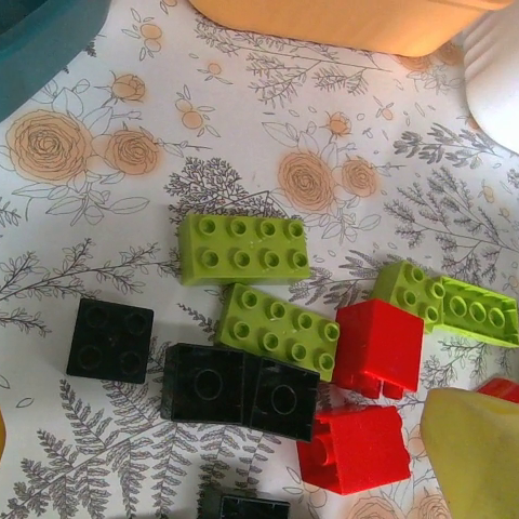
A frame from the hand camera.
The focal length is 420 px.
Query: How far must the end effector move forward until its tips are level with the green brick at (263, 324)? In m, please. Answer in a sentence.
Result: Measured along the approach axis, the fingertips are short of the green brick at (263, 324) by 0.104 m.
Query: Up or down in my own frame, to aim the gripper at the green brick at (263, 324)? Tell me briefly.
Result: Move down.
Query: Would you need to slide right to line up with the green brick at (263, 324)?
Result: Yes
